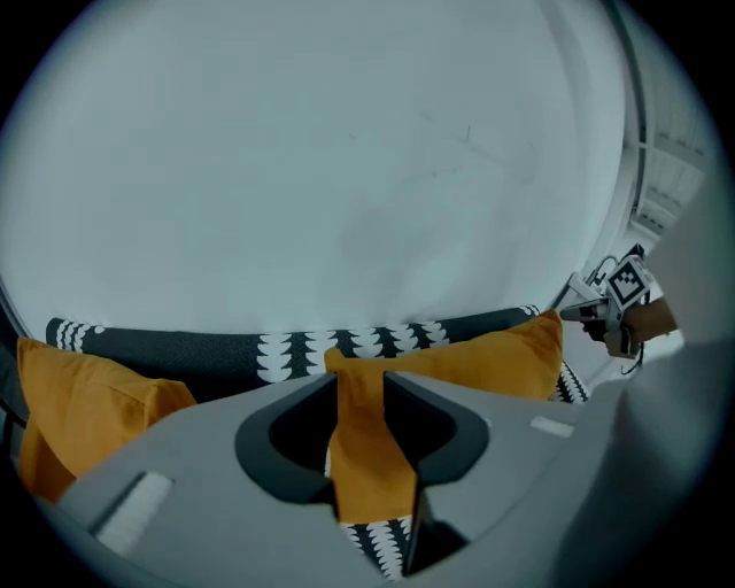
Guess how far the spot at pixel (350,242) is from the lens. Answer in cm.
19.5
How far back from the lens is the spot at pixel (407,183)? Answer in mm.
171
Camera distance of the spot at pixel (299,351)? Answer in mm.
217
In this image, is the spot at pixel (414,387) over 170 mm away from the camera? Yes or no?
no
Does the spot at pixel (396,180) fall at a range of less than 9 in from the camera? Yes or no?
yes
